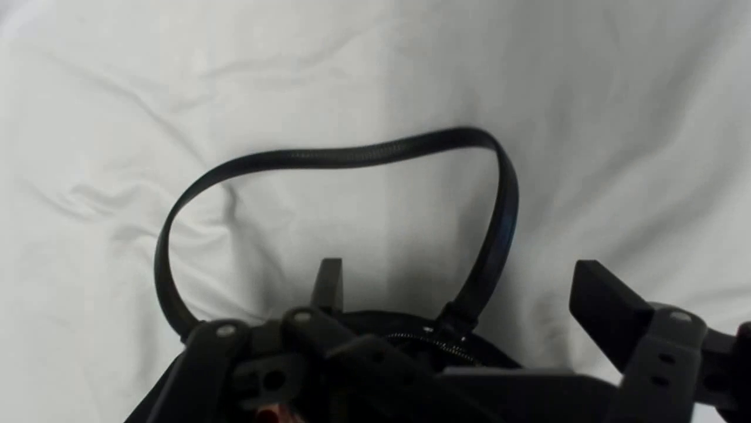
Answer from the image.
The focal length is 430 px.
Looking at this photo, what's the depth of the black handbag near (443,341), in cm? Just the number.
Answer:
23.5
